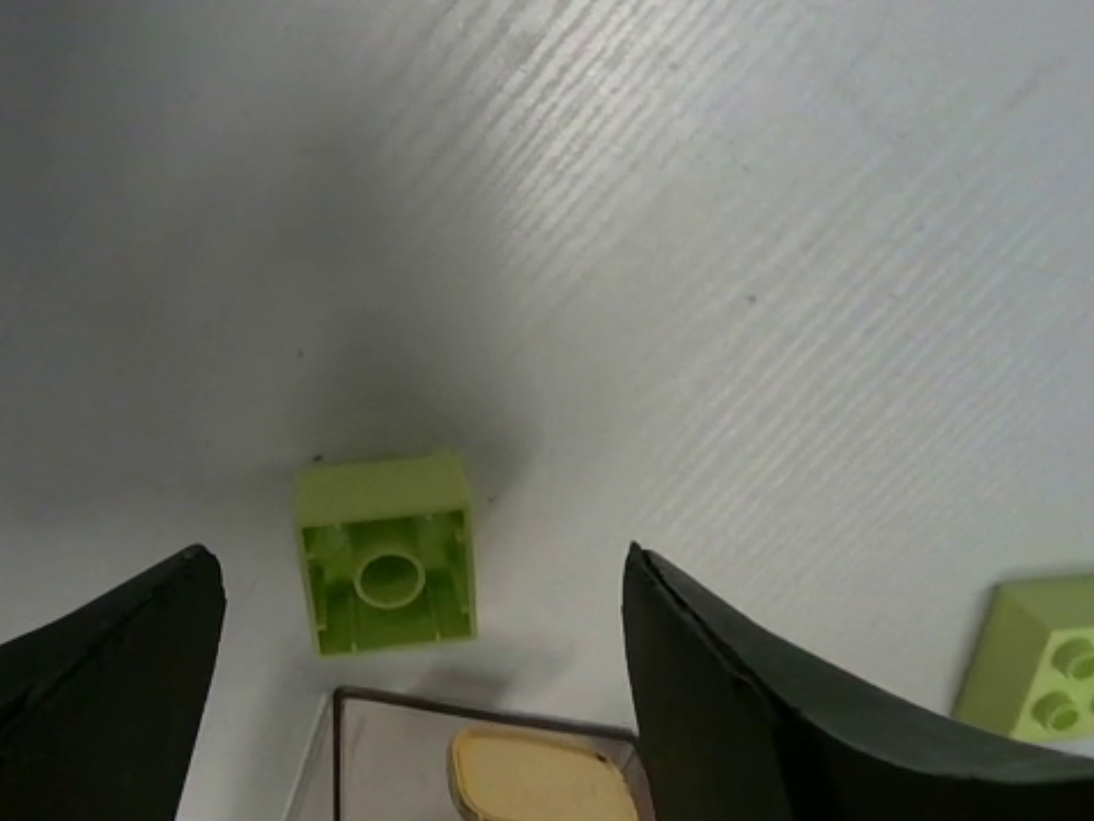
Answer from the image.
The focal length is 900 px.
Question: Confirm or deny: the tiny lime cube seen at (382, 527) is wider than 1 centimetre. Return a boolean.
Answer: True

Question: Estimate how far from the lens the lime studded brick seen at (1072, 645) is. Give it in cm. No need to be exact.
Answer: 20 centimetres.

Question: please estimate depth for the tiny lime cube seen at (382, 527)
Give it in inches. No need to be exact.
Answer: 7 inches.

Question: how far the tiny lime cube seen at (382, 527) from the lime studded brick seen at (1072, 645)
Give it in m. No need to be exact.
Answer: 0.16 metres.

